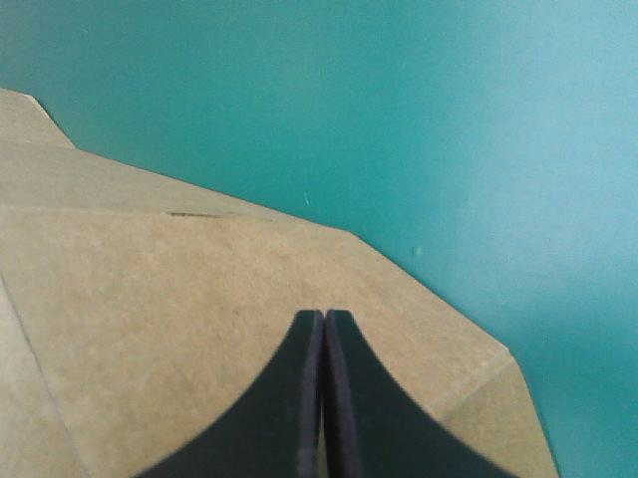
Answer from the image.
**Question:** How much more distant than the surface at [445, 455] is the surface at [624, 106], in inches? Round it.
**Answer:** 6

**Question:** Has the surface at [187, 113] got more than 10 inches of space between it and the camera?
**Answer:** yep

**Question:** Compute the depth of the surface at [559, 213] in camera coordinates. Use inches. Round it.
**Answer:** 9

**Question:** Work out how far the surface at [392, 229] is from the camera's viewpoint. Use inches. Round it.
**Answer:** 11

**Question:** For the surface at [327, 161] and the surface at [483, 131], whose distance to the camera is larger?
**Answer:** surface at [327, 161]

